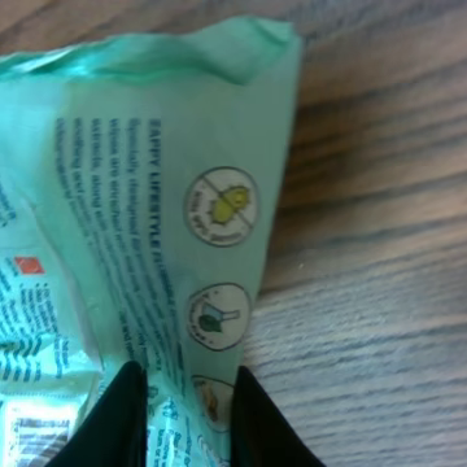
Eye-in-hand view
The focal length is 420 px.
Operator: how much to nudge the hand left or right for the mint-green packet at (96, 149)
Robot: left by 1.7 centimetres
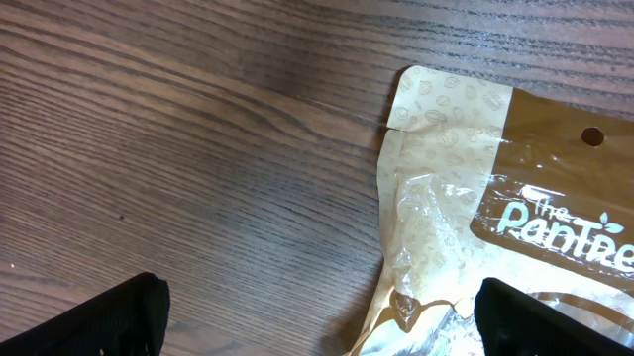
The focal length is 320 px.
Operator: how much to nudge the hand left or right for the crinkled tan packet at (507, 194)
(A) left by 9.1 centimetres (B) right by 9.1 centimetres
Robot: B
